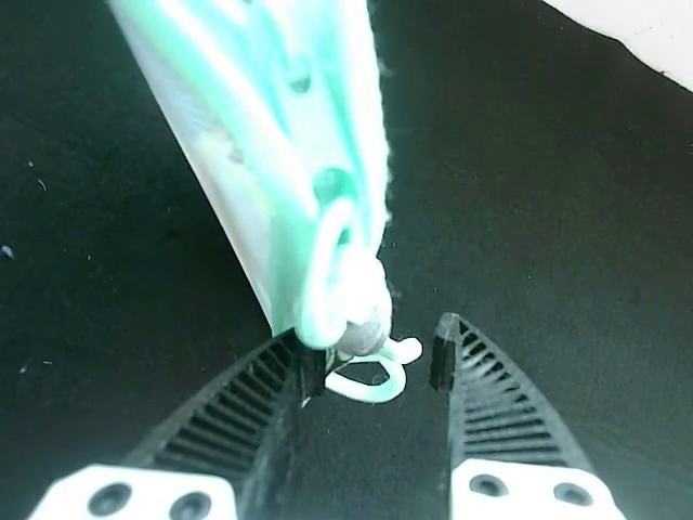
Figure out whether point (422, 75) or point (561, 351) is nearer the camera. Measured from the camera, the closer of point (561, 351) and point (422, 75) is point (561, 351).
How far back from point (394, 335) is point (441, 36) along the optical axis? The depth gap between point (394, 335) and the farther point (441, 36) is 8.8 centimetres.
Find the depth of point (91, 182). The distance from the camera to point (91, 182) is 25.9 centimetres.
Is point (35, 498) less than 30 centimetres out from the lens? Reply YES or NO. YES
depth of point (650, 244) Relative to the camera, point (650, 244) sits at a depth of 33.9 centimetres.
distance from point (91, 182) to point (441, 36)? Point (441, 36) lies at a distance from point (91, 182) of about 25.6 centimetres.
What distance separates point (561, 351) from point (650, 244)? Taking depth into account, point (561, 351) and point (650, 244) are 11.4 centimetres apart.
